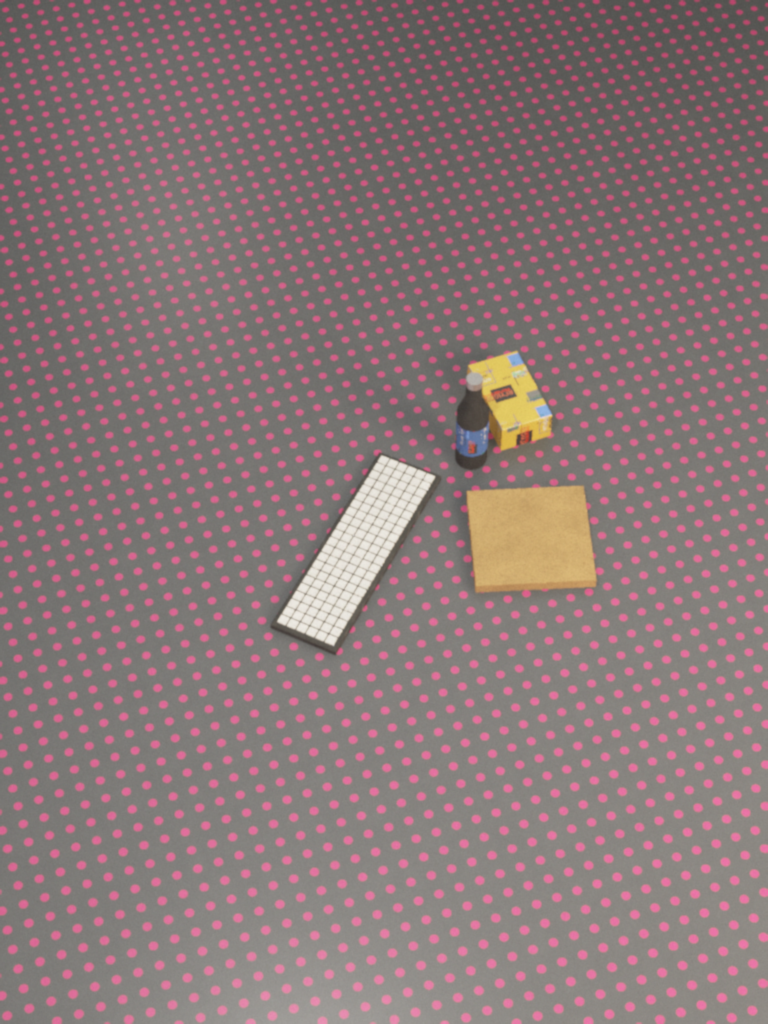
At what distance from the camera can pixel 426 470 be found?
3991 mm

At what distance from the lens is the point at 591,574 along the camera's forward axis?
3.839 m

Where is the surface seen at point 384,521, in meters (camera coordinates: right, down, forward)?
(0.001, 0.017, 3.917)

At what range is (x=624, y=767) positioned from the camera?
11.910 ft

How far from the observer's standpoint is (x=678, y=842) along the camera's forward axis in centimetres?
354.6

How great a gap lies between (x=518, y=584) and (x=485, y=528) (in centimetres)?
13.5

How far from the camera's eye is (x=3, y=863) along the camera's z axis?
3527 mm

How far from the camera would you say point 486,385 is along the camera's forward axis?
4047 mm

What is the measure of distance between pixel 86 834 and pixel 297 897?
37.3 cm

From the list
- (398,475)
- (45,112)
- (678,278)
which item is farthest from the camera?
(45,112)

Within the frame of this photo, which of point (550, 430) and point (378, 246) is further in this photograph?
point (378, 246)

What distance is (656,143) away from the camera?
4.520 m

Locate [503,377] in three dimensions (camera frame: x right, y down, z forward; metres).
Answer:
(0.227, -0.256, 4.059)

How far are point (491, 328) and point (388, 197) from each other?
0.414 m

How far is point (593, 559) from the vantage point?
12.661ft

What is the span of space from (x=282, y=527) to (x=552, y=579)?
508mm

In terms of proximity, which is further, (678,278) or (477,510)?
(678,278)
